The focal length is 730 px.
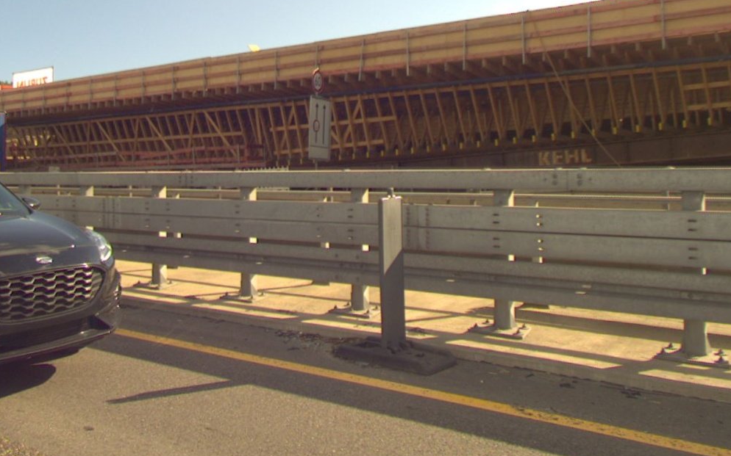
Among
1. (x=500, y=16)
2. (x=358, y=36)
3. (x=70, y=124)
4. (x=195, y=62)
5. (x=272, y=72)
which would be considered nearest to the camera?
(x=500, y=16)

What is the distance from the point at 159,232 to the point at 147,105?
947 inches

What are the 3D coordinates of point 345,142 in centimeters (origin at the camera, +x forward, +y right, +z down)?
(2818, -80, -318)

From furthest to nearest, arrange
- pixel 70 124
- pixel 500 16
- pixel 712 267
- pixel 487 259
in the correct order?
1. pixel 70 124
2. pixel 500 16
3. pixel 487 259
4. pixel 712 267

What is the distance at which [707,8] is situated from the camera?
788 inches

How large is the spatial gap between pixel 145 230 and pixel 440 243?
11.5 feet

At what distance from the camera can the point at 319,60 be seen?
25.7 meters

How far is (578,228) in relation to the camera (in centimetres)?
578

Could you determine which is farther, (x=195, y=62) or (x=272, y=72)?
(x=195, y=62)

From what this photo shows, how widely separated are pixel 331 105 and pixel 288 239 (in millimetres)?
17813

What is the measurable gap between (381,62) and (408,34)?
1304mm

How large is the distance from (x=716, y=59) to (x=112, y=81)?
22742 millimetres

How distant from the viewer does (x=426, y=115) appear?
26.3 metres

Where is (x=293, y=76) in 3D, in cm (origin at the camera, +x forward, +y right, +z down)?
(2615, -260, -530)

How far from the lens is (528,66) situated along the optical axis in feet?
79.9

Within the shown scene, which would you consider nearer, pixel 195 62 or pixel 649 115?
pixel 649 115

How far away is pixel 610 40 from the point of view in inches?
831

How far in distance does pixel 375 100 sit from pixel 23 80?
1944cm

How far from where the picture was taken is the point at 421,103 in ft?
85.7

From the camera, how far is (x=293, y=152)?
29409 mm

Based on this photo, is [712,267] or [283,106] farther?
[283,106]

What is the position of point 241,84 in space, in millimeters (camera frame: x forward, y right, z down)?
(27378, -4718, -5308)

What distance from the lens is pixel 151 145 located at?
35306mm
